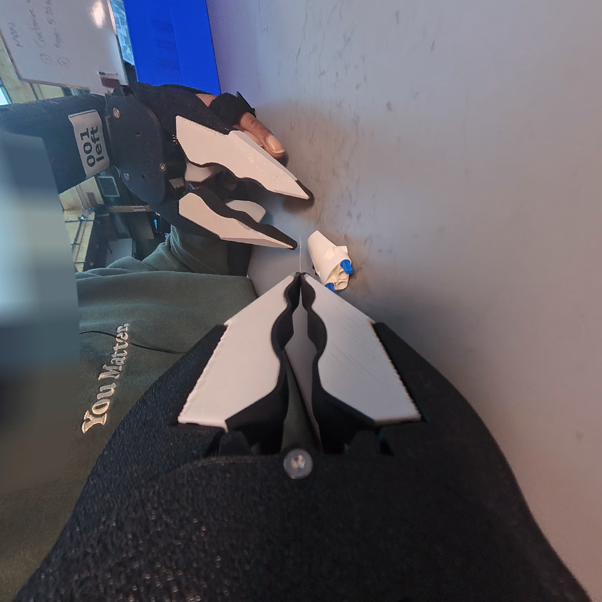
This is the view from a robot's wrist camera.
<question>Could you estimate how far the whiteboard at pixel x=65, y=42 is from the camera? Give it in cm. No need to be exact. Answer in JSON.</question>
<answer>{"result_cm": 159}</answer>
<question>What's farther from the viewpoint: the spot at x=215, y=35 or the green sweatshirt at pixel x=146, y=309? Answer in JSON.</question>
<answer>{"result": "spot at x=215, y=35"}</answer>
<question>What distance separates the spot at x=381, y=165 from the camera? Give it in cm. No need to be exact. Answer in JSON.</question>
<answer>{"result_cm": 12}</answer>
